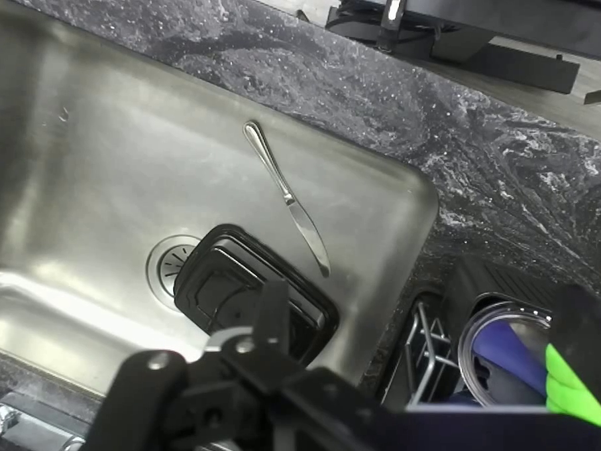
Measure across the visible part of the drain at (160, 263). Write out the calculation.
Actual size ≈ 4.8 cm
Opposite edges: (147, 259), (179, 271)
Size in the image = √((179 − 147)² + (271 − 259)²) = 34 px
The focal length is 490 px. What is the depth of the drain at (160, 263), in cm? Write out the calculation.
Distance from the camera = focal length × actual size / size in the image = 490 × 4.8 / 34 = 69.2 cm
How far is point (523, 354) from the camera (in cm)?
33.4
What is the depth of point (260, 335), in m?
0.12
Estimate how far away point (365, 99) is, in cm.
47.5
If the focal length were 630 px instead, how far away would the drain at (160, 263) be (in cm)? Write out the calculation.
Distance from the camera = focal length × actual size / size in the image = 630 × 4.8 / 34 = 88.9 cm
